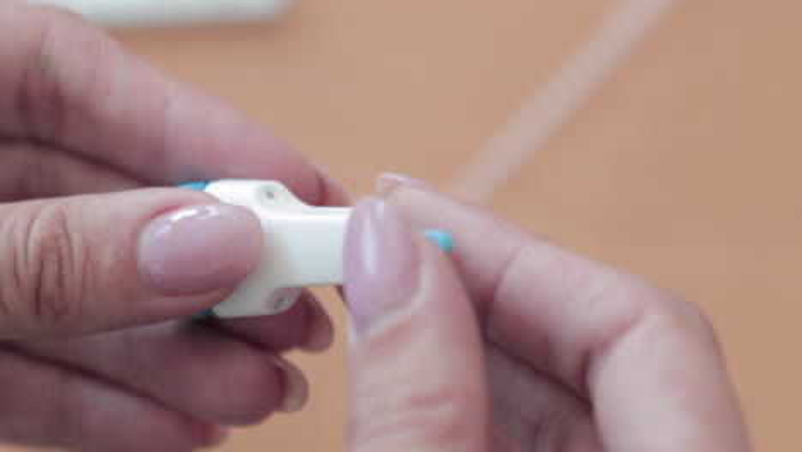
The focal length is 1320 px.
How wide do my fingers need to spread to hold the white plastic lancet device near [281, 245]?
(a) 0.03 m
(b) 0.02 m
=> b
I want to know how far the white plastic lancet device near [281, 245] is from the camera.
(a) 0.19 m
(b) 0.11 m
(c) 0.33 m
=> a
